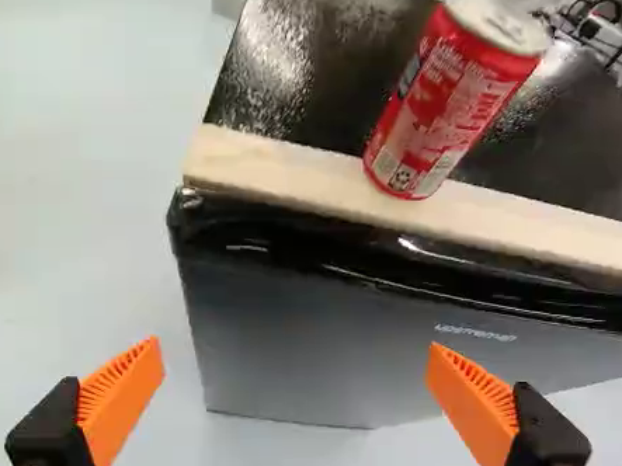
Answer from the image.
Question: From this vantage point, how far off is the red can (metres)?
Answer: 0.167 m

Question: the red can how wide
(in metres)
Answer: 0.054 m

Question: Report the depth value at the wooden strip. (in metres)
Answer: 0.232 m

